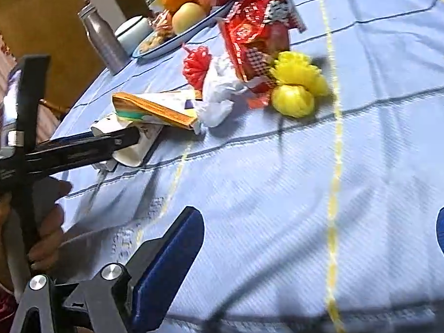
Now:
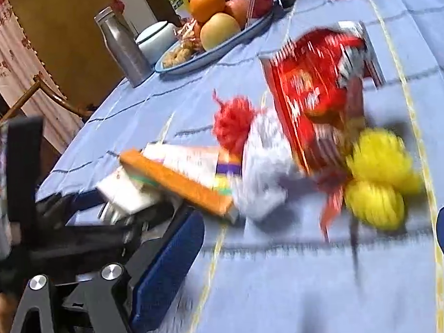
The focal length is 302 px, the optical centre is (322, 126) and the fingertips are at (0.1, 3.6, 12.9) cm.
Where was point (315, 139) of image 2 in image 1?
[248, 58]
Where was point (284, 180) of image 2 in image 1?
[231, 95]
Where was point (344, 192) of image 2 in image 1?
[271, 94]
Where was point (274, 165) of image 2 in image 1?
[224, 85]
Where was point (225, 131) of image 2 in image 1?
[191, 70]
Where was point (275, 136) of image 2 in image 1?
[226, 69]
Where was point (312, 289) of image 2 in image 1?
[249, 163]
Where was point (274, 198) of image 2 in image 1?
[224, 107]
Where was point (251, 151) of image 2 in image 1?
[209, 79]
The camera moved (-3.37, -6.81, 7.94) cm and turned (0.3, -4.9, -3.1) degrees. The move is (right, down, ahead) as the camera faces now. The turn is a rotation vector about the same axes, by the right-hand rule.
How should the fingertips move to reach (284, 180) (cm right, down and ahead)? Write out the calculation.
Same point in image 1: (231, 95)
Lens distortion: small
Without the rotation = (231, 95) rotated by (-0.3, 4.9, 3.1) degrees = (260, 93)
Disparity in y = 93 − 180 = -87 px
Pixels from centre = 93 − 126 = -33 px
Depth = (focal length × move down − pixels from centre × move ahead) / disparity = (302 × (-6.81) − (-33) × 7.94) / (-87) = (-2056.62 − (-262.02)) / (-87) = -1794.6 / (-87) = 20.6 cm
Right of the camera = (x − centre x) × depth / focal length = (284 − 322) × 20.6 / 302 = -2.6 cm
Down from the camera = (y − centre y) × depth / focal length = (180 − 126) × 20.6 / 302 = 3.7 cm
Offset = (right, down, depth) − fingertips = (-2.6, 3.7, 20.6) − (0.1, 3.6, 12.9) = (-2.7, 0.1, 7.7) cm
Between the fingers? no
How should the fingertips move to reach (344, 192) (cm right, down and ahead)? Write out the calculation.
Same point in image 1: (271, 94)
Lens distortion: small
Without the rotation = (271, 94) rotated by (-0.3, 4.9, 3.1) degrees = (299, 94)
Disparity in y = 94 − 192 = -98 px
Pixels from centre = 94 − 126 = -32 px
Depth = (focal length × move down − pixels from centre × move ahead) / disparity = (302 × (-6.81) − (-32) × 7.94) / (-98) = (-2056.62 − (-254.08)) / (-98) = -1802.54 / (-98) = 18.4 cm
Right of the camera = (x − centre x) × depth / focal length = (344 − 322) × 18.4 / 302 = 1.3 cm
Down from the camera = (y − centre y) × depth / focal length = (192 − 126) × 18.4 / 302 = 4.0 cm
Offset = (right, down, depth) − fingertips = (1.3, 4.0, 18.4) − (0.1, 3.6, 12.9) = (1.2, 0.4, 5.5) cm
Between the fingers? no
